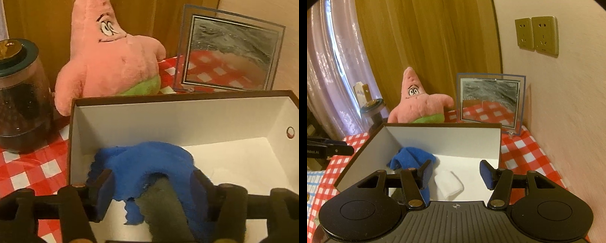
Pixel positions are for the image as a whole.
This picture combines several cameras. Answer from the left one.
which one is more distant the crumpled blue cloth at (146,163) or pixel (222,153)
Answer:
pixel (222,153)
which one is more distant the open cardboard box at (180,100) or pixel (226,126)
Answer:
pixel (226,126)
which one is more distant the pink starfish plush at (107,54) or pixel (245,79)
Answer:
pixel (245,79)
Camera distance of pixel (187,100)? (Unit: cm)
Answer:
33.8 cm
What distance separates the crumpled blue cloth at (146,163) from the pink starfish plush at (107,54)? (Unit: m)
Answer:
0.172 m
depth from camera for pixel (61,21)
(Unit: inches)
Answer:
15.6 in
